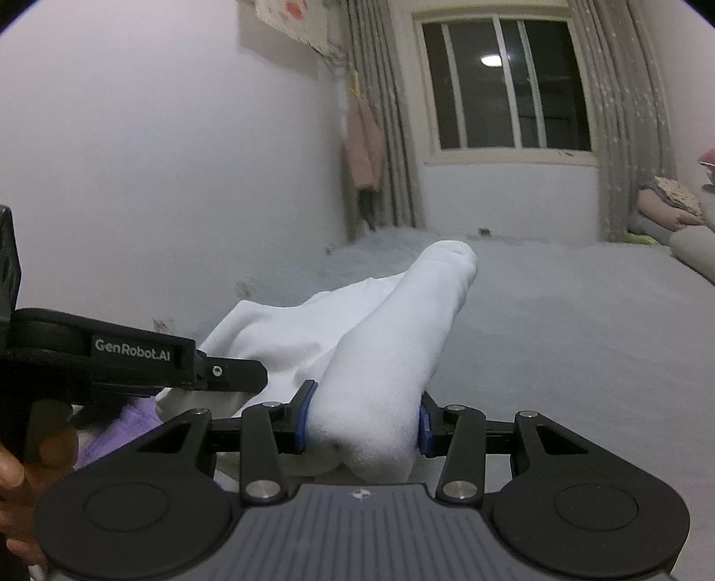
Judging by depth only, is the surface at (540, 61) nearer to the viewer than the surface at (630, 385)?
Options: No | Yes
No
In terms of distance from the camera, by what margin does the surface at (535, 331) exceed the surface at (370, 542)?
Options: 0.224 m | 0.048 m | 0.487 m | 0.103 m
0.487 m
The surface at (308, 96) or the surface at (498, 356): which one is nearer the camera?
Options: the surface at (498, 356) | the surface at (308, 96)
the surface at (498, 356)
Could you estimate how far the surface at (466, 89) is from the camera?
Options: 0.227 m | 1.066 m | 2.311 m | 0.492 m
2.311 m
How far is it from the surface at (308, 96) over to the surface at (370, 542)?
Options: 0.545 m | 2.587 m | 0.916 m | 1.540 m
2.587 m
